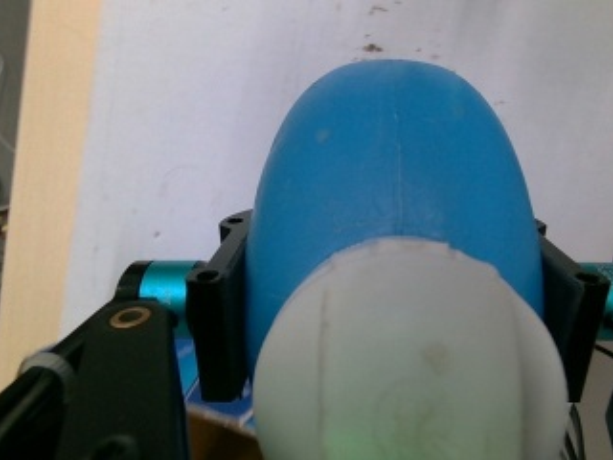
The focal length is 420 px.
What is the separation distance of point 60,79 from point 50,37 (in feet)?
0.141

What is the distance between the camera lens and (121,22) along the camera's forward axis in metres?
0.405

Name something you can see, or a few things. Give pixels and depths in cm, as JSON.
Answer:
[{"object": "white cap", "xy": [410, 353], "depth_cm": 5.6}]

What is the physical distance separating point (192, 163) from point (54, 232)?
0.175 m

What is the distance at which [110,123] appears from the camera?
41.6 cm

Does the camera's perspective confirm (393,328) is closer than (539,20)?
Yes

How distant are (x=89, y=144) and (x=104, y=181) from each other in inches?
1.52

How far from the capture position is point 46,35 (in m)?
0.438

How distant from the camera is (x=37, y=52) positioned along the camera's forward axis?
442 millimetres

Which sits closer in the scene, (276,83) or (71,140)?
(276,83)

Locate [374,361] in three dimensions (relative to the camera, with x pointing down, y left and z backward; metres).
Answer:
(0.018, -0.009, -0.057)

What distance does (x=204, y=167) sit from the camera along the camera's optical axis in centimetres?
39.9

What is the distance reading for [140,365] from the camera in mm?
62

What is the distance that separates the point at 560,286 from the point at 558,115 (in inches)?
12.57

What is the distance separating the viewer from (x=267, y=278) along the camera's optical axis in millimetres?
83

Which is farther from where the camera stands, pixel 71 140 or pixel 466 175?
pixel 71 140

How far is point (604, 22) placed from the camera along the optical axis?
31.8cm

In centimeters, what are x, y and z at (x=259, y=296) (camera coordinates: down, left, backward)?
(1.3, 0.9, -8.4)
